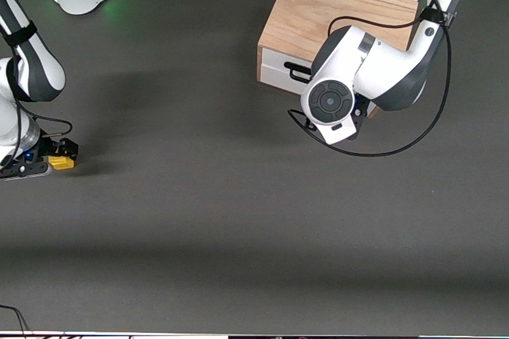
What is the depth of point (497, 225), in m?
0.985
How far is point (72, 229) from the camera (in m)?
1.021
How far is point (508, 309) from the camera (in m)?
0.919
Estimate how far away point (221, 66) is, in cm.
118.4
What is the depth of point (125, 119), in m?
1.134
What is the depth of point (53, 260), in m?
0.999
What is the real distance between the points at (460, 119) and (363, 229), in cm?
42.2
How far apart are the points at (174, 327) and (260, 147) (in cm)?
49.9
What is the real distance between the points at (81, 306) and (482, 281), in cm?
98.0
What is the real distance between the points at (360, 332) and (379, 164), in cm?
41.6
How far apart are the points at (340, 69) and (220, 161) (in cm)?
53.9
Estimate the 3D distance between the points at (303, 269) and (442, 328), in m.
0.340
